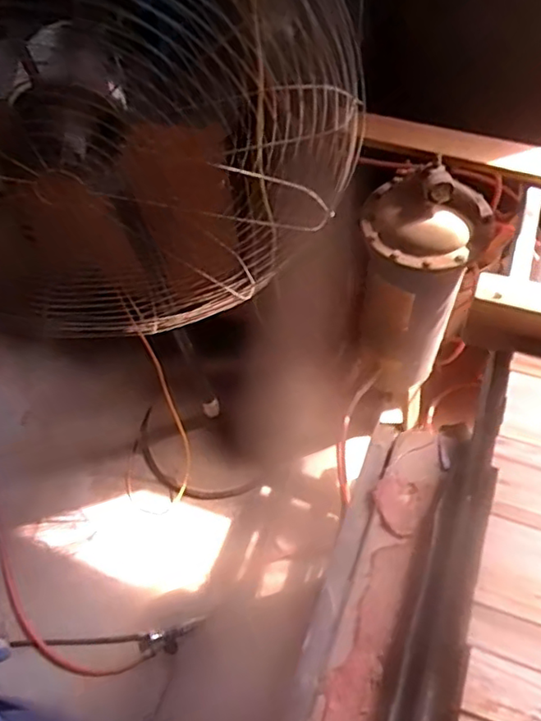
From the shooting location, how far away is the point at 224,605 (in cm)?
142.3

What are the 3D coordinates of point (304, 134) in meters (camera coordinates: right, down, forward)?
(0.047, -0.316, 0.833)

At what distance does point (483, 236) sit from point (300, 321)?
22.10 inches

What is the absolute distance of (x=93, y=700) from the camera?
1.318 m

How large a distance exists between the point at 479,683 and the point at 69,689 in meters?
1.090

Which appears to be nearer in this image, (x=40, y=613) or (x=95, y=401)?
(x=40, y=613)

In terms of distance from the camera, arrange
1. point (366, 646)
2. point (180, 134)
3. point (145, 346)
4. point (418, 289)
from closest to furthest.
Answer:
point (366, 646)
point (180, 134)
point (418, 289)
point (145, 346)

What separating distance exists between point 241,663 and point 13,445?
0.864 meters

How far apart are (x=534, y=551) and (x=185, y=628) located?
3.191ft

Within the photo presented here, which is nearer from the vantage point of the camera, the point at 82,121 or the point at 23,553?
the point at 82,121

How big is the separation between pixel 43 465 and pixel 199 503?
0.463m

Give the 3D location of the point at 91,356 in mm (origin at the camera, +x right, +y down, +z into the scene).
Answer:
(-533, -12, 1774)

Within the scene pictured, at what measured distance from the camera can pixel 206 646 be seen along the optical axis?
1.373 meters

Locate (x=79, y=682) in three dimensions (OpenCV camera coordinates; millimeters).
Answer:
(-433, 730, 1343)

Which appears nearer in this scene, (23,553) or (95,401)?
(23,553)

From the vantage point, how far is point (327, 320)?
1523mm

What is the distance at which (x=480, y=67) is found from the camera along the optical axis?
1534 mm

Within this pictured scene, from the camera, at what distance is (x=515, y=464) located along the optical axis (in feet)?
2.271

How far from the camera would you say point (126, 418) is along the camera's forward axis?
168.5 cm

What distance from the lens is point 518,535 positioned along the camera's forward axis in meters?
0.648

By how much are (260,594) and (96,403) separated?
2.351 feet

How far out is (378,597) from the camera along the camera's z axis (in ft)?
2.321

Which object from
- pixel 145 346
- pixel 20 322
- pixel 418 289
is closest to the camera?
pixel 418 289
